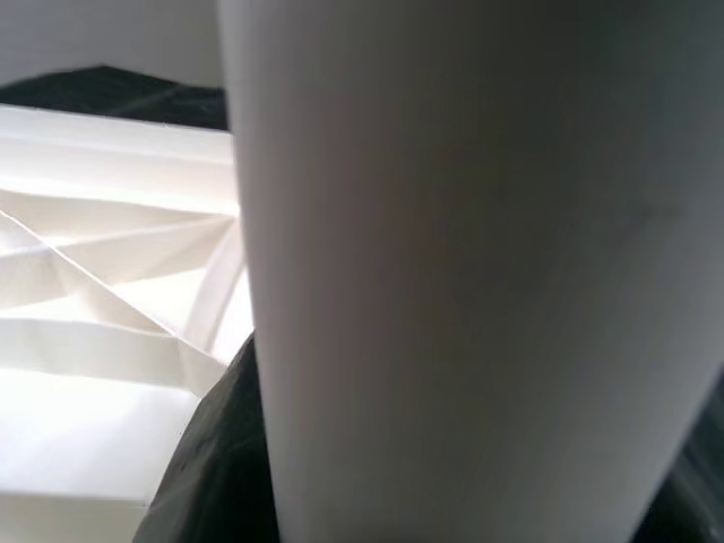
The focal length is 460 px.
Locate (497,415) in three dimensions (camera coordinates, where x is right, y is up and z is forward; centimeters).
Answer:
(1.7, -1.8, 5.7)

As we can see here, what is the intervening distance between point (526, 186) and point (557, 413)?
0.029 m

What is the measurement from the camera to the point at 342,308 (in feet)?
0.178

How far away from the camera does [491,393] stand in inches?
2.18

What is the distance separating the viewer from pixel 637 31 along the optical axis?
0.142ft

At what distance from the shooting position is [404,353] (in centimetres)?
5.6

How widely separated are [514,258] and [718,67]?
2.7cm

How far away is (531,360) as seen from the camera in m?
0.053

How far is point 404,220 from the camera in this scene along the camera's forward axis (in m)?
0.049

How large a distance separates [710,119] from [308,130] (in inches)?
1.60

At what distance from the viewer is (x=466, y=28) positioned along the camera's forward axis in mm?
43

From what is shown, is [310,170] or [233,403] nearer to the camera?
[310,170]

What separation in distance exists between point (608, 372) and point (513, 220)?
0.075ft

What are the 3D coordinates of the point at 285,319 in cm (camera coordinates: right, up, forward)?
(-1.0, -0.7, 5.8)

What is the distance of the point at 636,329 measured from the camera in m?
0.052

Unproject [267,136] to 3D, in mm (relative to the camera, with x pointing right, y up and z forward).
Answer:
(-10, 14, 48)

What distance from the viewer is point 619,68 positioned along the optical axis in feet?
0.145

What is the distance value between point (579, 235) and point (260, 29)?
0.128 feet

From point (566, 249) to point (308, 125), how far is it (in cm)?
3.0

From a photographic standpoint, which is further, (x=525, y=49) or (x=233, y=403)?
(x=233, y=403)
